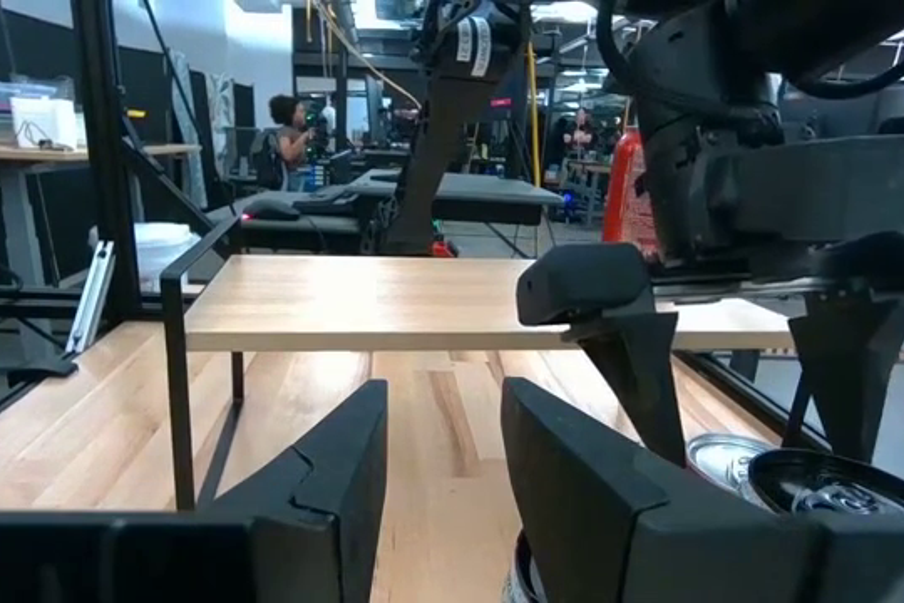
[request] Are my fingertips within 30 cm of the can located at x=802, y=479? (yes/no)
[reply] yes
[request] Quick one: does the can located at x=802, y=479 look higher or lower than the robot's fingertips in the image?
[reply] lower
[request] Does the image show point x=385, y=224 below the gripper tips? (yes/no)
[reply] no
